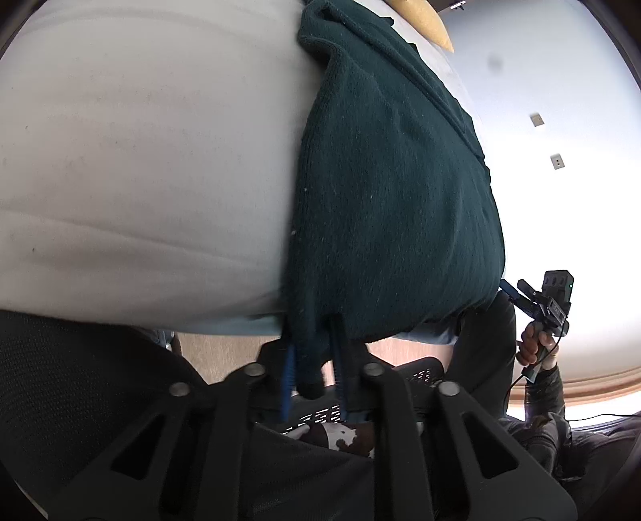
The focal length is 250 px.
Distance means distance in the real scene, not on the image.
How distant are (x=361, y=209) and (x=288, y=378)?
0.080 meters

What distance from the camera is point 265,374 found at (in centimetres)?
7.4

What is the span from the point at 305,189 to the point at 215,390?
0.269 feet

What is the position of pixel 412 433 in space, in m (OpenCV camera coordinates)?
(0.026, 0.044, 0.047)

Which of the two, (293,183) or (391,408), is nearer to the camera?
(391,408)

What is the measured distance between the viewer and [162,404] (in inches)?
2.09

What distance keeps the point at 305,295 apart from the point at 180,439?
2.80 inches

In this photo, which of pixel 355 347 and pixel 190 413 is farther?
pixel 355 347

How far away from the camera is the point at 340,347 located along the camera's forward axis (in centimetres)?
8.9

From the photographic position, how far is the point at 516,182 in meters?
1.341

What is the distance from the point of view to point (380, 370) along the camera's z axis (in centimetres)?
7.4

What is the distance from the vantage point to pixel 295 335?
3.90 inches

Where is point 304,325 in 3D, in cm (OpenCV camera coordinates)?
(-0.2, 2.8, 9.9)

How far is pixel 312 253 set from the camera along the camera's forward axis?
102 mm

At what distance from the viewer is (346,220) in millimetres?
109

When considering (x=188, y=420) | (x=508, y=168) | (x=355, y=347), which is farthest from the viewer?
(x=508, y=168)

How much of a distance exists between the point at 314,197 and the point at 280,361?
0.066 meters
